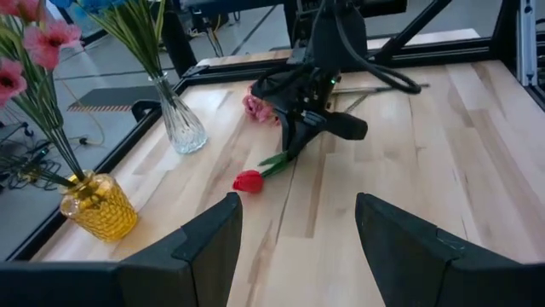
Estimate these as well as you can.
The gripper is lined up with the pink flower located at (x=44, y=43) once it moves 6.6 inches to the left and 2.5 inches up.
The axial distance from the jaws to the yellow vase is 8.4 inches.
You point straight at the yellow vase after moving 9.5 inches to the left and 4.9 inches down.
